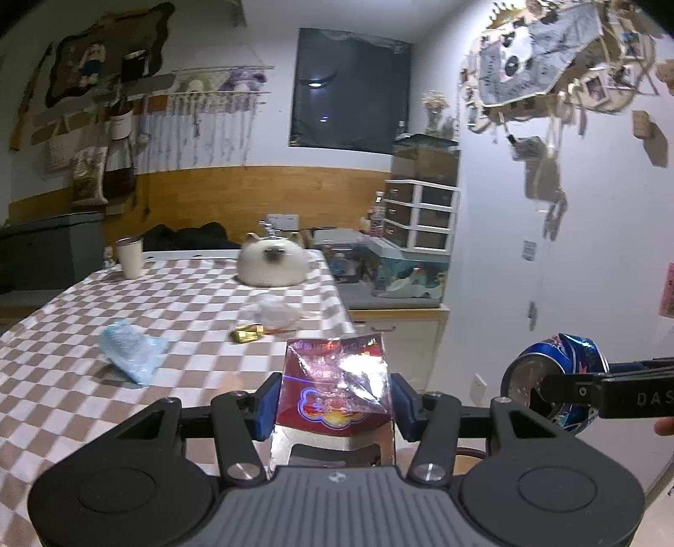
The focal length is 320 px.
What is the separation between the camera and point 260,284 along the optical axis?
27.85 inches

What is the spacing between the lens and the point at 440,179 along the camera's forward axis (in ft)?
3.799

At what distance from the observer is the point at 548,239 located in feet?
2.353

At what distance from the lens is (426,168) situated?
1133mm

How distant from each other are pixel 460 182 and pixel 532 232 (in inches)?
19.31

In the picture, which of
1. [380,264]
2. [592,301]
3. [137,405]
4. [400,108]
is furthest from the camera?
[400,108]

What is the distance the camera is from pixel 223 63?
4.094 feet

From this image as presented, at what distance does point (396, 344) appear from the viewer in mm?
1350

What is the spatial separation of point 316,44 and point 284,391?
6.494ft

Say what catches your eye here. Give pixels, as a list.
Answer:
- checkered table [63, 378]

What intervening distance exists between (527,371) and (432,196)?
112.8cm

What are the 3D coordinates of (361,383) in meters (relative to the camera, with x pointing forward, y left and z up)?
(0.132, -0.011, -0.033)

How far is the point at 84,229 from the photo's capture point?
1.229m

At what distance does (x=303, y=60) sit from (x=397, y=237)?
119.6cm

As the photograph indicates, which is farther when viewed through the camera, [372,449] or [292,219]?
[292,219]

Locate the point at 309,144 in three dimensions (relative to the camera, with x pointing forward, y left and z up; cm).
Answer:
(155.8, 14.8, 89.6)

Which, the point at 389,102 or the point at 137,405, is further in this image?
the point at 389,102

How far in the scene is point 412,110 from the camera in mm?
1548
